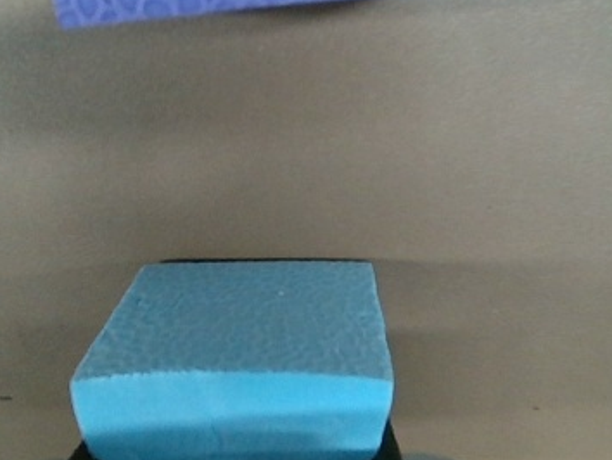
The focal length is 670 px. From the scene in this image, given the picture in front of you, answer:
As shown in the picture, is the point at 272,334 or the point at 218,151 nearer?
the point at 272,334

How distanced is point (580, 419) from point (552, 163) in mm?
74

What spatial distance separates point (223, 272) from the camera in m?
0.165

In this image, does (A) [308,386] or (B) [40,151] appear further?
(B) [40,151]

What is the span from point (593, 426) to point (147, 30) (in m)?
0.157

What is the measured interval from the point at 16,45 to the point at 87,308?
0.071 metres

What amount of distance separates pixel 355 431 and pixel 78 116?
99 millimetres

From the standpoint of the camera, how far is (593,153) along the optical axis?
15.9 centimetres

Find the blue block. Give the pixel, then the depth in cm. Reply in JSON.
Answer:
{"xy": [234, 440], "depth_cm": 12.4}

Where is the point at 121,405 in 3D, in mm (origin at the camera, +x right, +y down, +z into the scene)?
(-33, 32, 122)

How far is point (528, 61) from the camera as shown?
152 millimetres

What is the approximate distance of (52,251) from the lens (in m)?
0.177

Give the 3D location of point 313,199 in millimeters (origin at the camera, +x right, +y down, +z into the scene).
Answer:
(2, -8, 168)

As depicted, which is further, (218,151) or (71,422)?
(71,422)

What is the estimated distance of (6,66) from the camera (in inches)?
6.26

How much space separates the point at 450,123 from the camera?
0.521ft

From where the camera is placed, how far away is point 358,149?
0.533 feet

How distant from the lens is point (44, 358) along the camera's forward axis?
189 mm
